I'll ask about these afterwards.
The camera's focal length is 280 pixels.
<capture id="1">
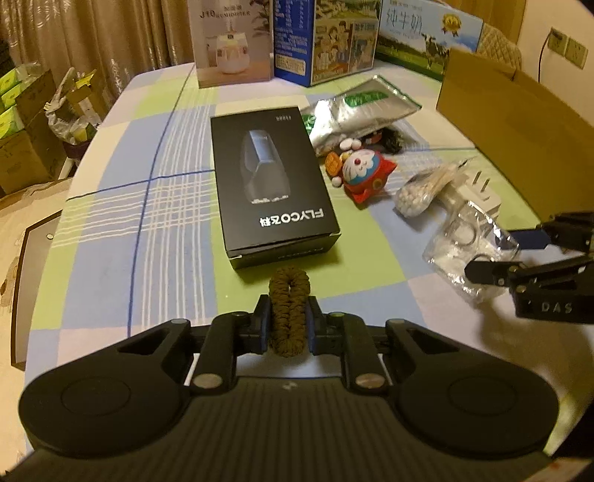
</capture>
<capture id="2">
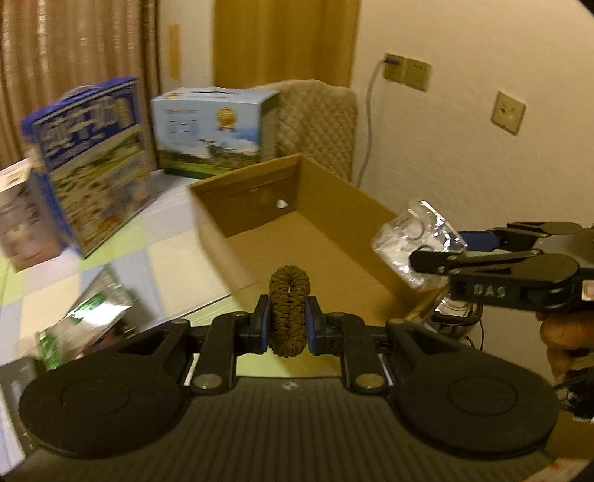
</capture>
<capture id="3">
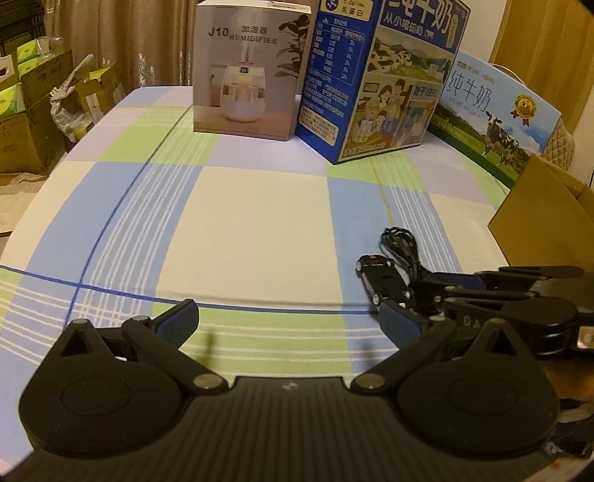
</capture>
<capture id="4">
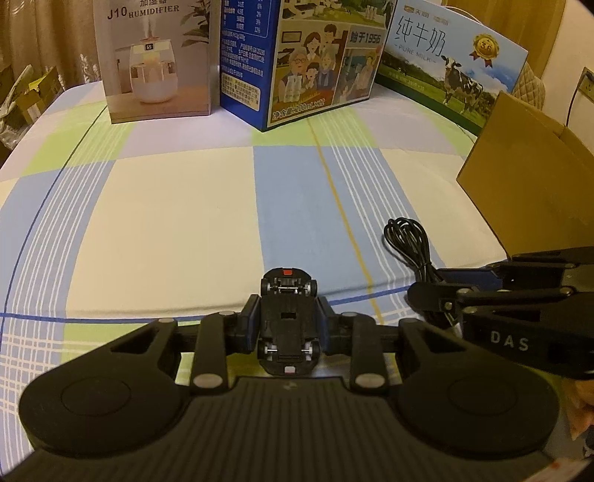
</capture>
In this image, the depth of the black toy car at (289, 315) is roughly 141 mm.
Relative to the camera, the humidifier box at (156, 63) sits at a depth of 232 mm.
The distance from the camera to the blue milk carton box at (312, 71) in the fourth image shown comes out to 269 mm.
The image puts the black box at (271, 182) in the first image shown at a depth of 192 mm.
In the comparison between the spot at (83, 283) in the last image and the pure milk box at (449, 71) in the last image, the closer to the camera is the spot at (83, 283) in the last image.
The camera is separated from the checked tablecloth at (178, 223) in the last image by 198 mm.
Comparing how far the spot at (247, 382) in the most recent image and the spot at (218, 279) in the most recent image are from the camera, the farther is the spot at (218, 279) in the most recent image.
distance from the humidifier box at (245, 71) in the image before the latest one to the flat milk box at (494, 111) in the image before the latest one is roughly 450 mm
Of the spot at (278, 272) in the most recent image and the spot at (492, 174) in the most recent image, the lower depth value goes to the spot at (278, 272) in the most recent image.
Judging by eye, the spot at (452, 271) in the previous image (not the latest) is 251 mm from the camera.
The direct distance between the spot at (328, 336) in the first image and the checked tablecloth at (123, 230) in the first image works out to 226 mm.
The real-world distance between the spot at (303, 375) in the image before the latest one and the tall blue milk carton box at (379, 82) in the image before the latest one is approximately 306 mm.
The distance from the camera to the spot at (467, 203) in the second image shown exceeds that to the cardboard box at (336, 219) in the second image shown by 227 mm.
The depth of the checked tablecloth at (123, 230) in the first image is 233 mm.
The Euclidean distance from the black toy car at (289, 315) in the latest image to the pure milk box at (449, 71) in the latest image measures 477 mm.
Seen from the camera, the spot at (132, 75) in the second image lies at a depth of 1027 mm.
